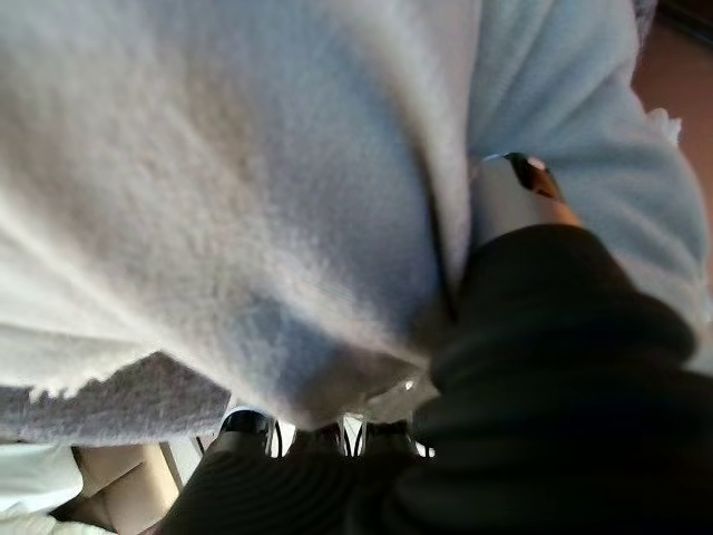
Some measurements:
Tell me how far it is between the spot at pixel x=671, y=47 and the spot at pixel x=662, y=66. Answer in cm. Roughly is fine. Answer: 4
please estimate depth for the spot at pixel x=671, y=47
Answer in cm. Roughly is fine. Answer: 57
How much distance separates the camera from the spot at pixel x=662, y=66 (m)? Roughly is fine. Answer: 0.57
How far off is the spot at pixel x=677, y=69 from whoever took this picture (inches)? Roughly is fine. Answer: 22
